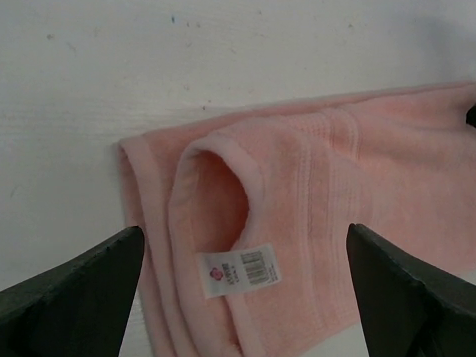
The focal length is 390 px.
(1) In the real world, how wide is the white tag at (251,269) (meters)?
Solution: 0.029 meters or so.
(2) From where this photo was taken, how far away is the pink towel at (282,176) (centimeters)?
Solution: I'd estimate 26.1 centimeters.
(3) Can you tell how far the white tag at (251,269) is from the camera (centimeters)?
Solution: Approximately 25.7 centimeters.
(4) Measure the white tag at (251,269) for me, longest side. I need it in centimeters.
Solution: About 5.1 centimeters, I think.
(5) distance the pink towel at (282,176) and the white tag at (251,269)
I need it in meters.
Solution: About 0.065 meters, straight-line.
